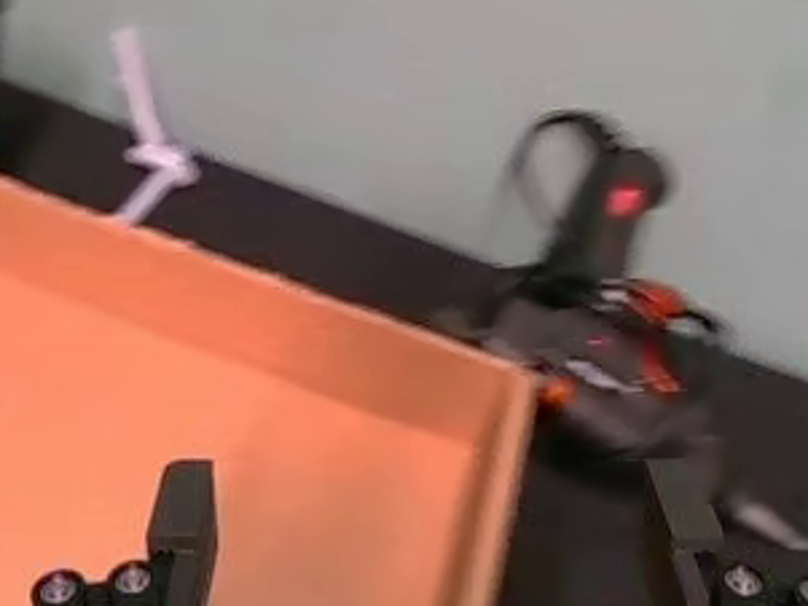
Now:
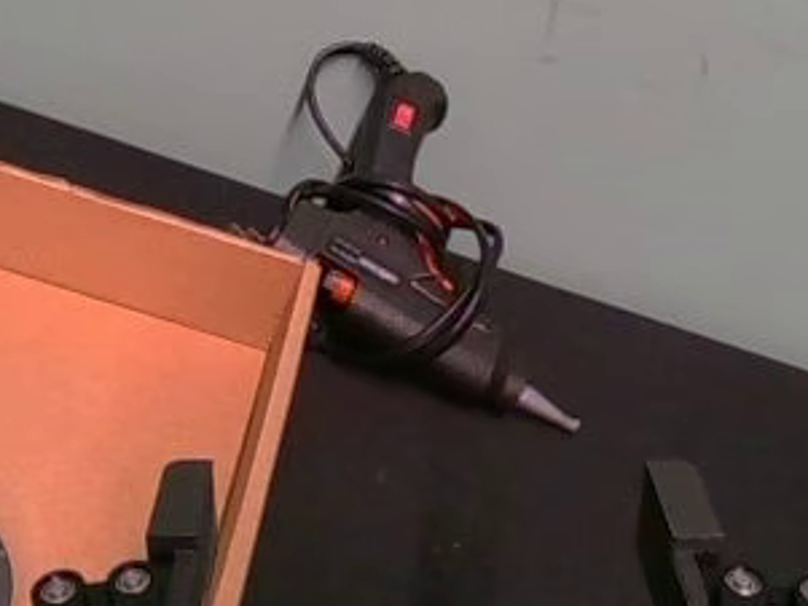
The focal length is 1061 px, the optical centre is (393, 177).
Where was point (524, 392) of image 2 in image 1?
[750, 509]
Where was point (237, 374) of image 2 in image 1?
[451, 473]
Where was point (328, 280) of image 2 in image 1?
[543, 384]
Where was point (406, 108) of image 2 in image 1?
[624, 192]
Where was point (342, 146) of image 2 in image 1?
[556, 215]
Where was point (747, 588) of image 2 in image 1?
on the gripper
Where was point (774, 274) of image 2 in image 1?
out of view
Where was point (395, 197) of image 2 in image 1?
[611, 294]
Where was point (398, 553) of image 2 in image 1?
out of view
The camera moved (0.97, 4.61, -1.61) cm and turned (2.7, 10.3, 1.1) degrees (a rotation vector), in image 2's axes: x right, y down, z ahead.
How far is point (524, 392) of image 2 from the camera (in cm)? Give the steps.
In image 1: (750, 509)
Lens distortion: small
Corrected for the turn = (750, 509) rotated by (-2.7, -10.3, -1.1) degrees = (558, 544)
Disparity in y = 544 − 392 = 152 px
Pixels from centre = 544 − 177 = 367 px
Depth = (focal length × move down − pixels from centre × move ahead) / disparity = (1061 × 4.61 − 367 × (-1.61)) / 152 = (4891.21 − (-590.87)) / 152 = 5482.08 / 152 = 36.1 cm
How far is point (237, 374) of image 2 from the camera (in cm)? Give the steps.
In image 1: (451, 473)
Lens distortion: small
Corrected for the turn = (451, 473) rotated by (-2.7, -10.3, -1.1) degrees = (265, 530)
Disparity in y = 530 − 374 = 156 px
Pixels from centre = 530 − 177 = 353 px
Depth = (focal length × move down − pixels from centre × move ahead) / disparity = (1061 × 4.61 − 353 × (-1.61)) / 156 = (4891.21 − (-568.33)) / 156 = 5459.54 / 156 = 35.0 cm
